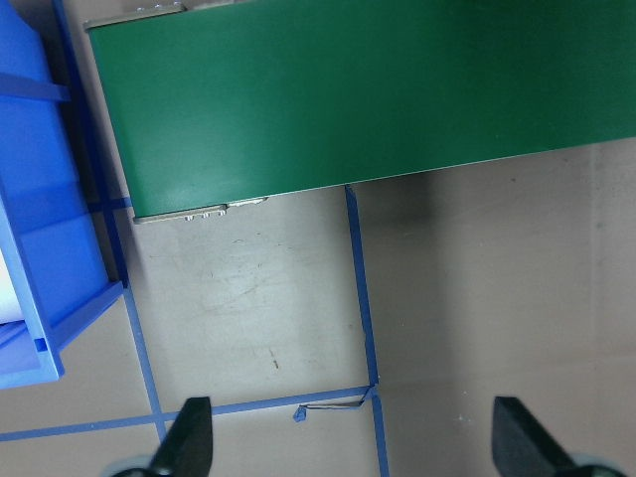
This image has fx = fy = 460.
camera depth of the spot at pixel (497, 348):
492 millimeters.
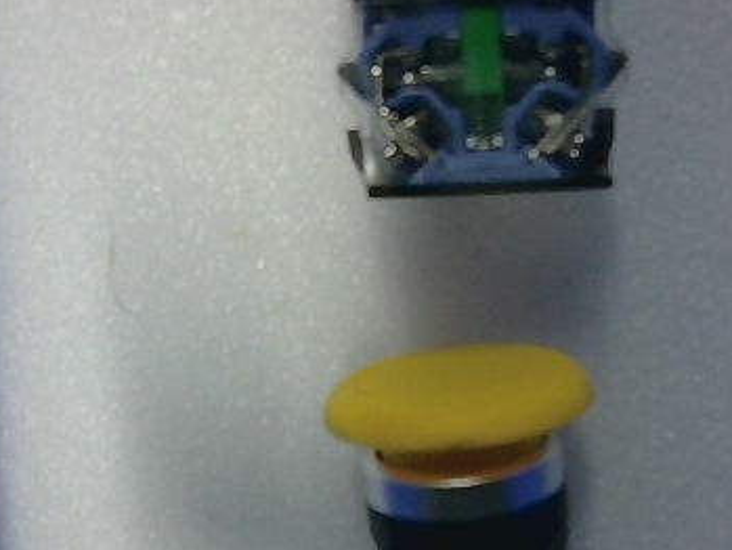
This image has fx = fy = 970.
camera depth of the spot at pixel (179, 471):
163 millimeters.
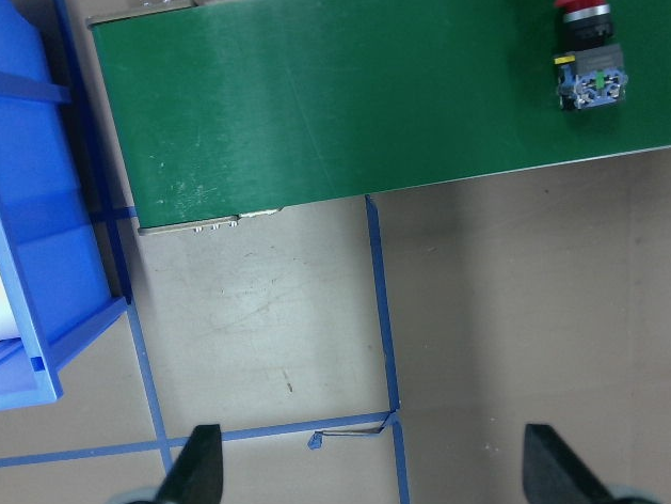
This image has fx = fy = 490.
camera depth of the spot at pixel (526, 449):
143 millimeters.
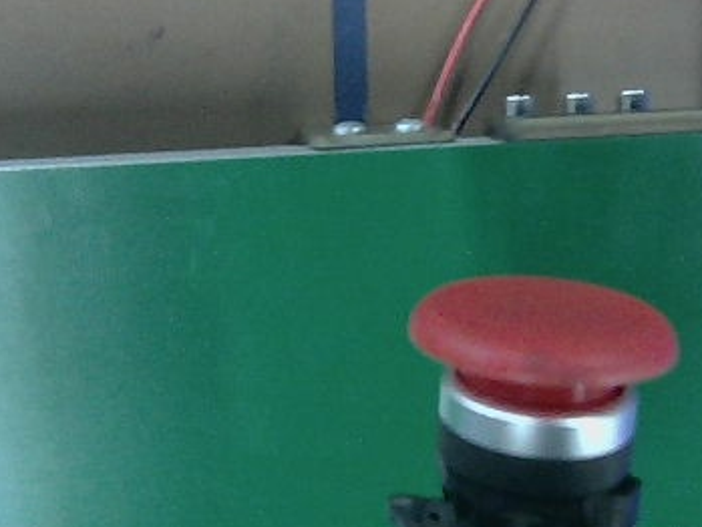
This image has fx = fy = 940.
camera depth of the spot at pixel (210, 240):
220 millimeters.
